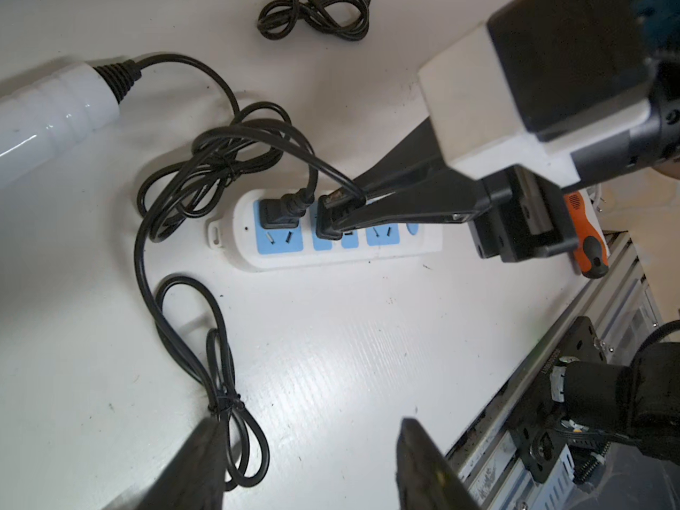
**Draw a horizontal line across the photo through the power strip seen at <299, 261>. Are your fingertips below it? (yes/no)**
Yes.

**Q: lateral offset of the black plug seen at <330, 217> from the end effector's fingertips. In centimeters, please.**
Probably 1.2 centimeters to the right.

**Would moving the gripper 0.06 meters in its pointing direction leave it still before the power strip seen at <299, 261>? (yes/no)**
yes

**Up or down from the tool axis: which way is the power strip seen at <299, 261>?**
The gripper should go down.

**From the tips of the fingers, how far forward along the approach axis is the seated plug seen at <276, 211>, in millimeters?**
148 millimeters forward.

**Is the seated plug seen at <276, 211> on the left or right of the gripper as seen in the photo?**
Going by the photo, left.

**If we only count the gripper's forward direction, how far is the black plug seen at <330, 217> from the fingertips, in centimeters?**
14.2 centimeters.

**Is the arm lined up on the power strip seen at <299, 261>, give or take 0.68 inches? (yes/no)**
no

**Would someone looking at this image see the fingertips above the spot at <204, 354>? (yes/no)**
No.

